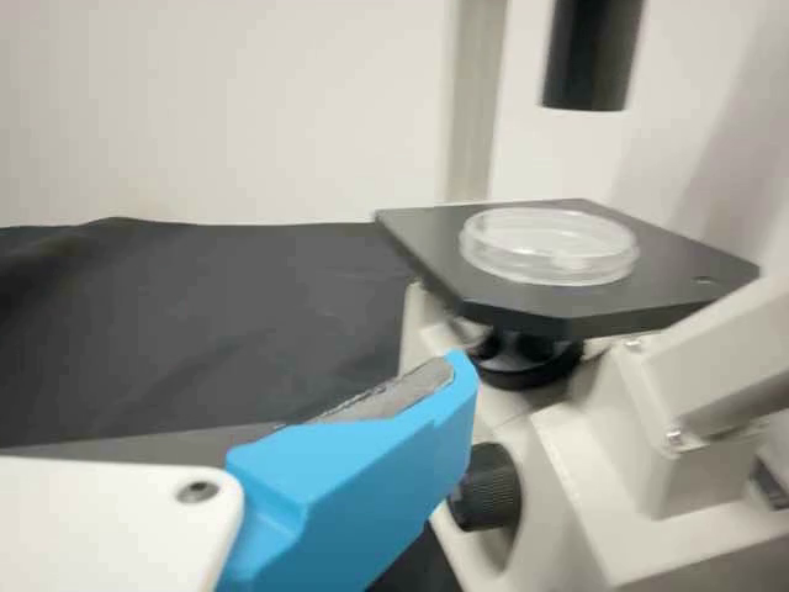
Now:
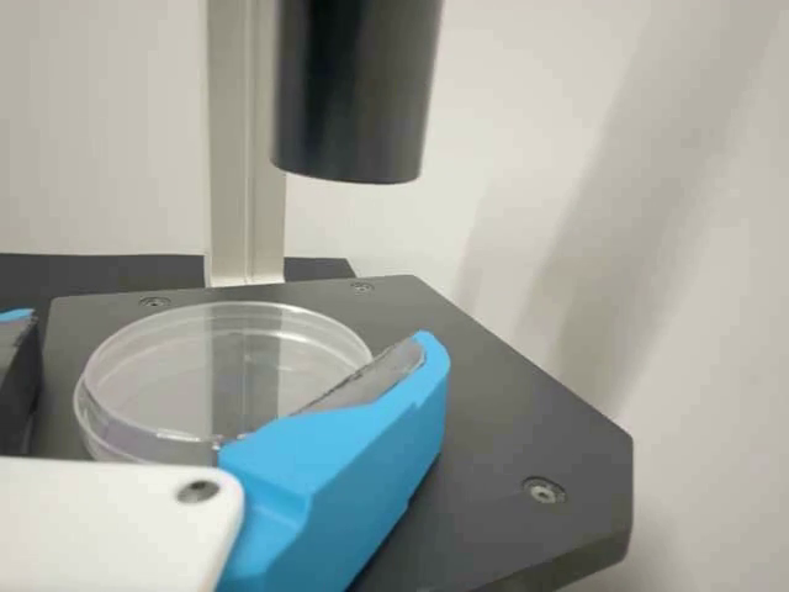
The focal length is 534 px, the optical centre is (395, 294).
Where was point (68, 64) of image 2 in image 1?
[299, 118]
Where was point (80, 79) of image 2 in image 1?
[306, 129]
